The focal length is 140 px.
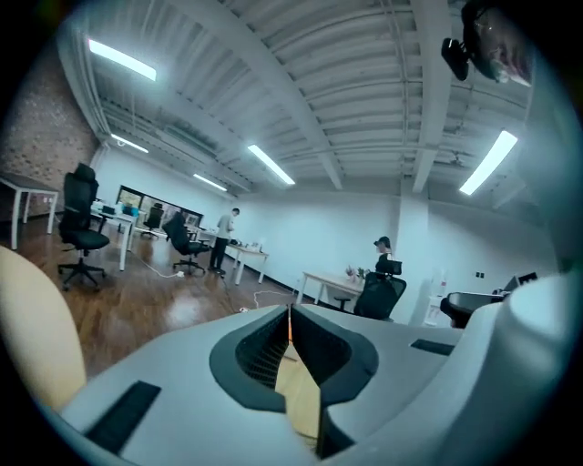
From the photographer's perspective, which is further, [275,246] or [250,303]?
[275,246]

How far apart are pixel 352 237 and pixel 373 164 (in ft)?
4.99

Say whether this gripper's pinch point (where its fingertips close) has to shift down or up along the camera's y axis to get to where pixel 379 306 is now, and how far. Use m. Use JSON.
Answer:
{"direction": "down", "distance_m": 0.759}

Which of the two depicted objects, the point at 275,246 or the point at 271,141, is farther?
the point at 275,246

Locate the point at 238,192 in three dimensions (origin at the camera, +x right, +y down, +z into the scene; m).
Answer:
(-2.260, -1.737, 5.614)

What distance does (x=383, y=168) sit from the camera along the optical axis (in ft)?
7.43

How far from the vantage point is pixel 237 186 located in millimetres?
5589

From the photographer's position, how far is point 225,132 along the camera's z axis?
2.25 m

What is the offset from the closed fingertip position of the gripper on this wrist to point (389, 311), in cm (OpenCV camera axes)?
(103.1, 78.2, 105.5)

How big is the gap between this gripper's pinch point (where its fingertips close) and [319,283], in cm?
310.2

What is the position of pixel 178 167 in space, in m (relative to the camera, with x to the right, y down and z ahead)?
(-3.793, -2.209, 3.693)

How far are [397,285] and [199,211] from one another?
6281mm

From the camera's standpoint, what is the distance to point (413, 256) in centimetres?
191.8

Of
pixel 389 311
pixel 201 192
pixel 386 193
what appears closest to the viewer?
pixel 389 311

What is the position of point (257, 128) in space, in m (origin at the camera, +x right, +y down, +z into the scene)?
(-0.618, -1.925, 2.168)

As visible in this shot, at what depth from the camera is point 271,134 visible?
225.5 centimetres

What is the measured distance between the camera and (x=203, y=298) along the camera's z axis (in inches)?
67.21

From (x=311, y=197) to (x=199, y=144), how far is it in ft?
10.19

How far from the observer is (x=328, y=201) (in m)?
3.25

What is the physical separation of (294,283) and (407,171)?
346.7 cm

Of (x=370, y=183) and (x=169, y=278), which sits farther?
(x=370, y=183)

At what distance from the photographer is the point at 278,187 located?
3911 mm

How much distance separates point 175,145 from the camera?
8.157 feet

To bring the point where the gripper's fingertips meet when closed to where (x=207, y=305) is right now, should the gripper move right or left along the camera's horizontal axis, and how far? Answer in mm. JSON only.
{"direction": "left", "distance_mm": 1141}

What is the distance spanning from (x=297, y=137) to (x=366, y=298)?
8.934 feet

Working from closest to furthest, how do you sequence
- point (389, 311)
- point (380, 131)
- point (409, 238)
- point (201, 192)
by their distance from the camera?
point (389, 311) → point (380, 131) → point (409, 238) → point (201, 192)

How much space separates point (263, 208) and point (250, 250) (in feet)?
6.27
